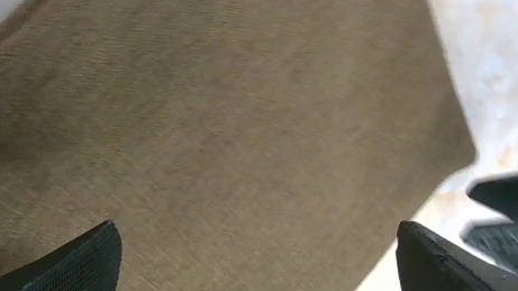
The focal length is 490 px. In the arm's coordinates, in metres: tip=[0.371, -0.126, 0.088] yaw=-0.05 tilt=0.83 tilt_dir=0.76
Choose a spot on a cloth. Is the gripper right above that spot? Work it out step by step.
Cloth: pixel (206, 98)
Spot straight below the gripper: (159, 178)
Error right in the image ≈ 0.022 m
Error up in the image ≈ 0.032 m
Image right, in the arm's axes = (cos(yaw), sin(yaw)) = (cos(-0.05), sin(-0.05)) = (0.999, -0.050)
Image up, in the arm's axes = (-sin(yaw), cos(yaw)) = (0.050, 0.999)
Move = error right * image right + error up * image up = 0.022 * (0.999, -0.050) + 0.032 * (0.050, 0.999) = (0.024, 0.031) m
Target = tip + move = (0.371, -0.126) + (0.024, 0.031) = (0.395, -0.095) m
Length of the move = sqrt(0.024^2 + 0.031^2) = 0.039 m
Lined up (within 0.02 m)? 0.039 >= 0.02, so no
